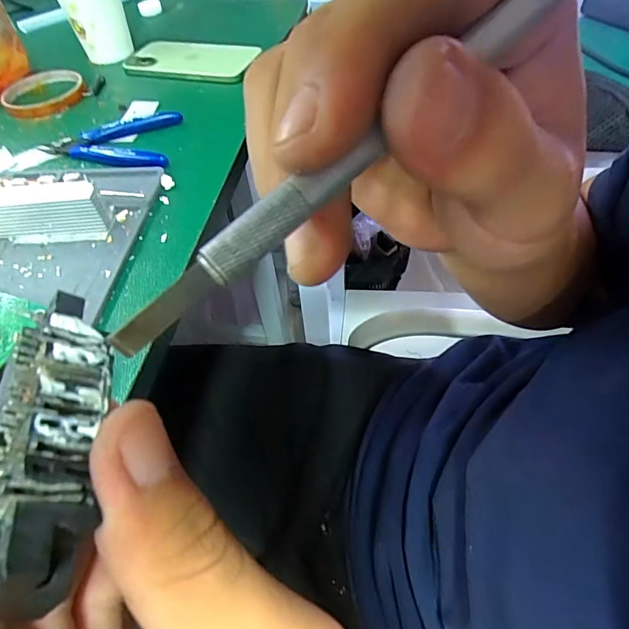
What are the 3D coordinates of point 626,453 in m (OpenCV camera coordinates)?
(0.131, 0.058, 0.191)

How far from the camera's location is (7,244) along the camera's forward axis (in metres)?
0.33

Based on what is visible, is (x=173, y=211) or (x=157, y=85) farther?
(x=157, y=85)

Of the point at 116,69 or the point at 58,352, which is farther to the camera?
the point at 116,69

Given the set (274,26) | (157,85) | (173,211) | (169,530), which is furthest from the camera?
(274,26)

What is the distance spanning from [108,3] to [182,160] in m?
0.27

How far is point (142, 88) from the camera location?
18.75 inches

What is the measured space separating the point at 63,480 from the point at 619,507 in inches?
8.55

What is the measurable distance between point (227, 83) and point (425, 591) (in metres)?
0.47

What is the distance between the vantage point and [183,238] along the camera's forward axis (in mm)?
317

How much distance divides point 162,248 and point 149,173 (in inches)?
3.53

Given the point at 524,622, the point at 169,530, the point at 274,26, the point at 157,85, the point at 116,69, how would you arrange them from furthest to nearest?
the point at 274,26 > the point at 116,69 > the point at 157,85 > the point at 524,622 > the point at 169,530

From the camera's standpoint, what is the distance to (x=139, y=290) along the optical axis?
0.946ft

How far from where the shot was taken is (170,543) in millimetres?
75

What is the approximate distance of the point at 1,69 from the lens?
47.8 centimetres

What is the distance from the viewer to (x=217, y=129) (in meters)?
0.42

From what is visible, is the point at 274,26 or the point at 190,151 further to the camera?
the point at 274,26

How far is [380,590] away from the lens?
0.982ft

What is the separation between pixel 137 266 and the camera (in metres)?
0.30

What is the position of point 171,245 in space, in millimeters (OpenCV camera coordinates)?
(-99, -48, 312)

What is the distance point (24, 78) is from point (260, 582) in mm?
600

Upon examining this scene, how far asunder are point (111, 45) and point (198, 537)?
0.60 metres

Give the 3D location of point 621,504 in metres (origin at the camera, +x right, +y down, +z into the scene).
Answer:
(0.131, 0.081, 0.193)
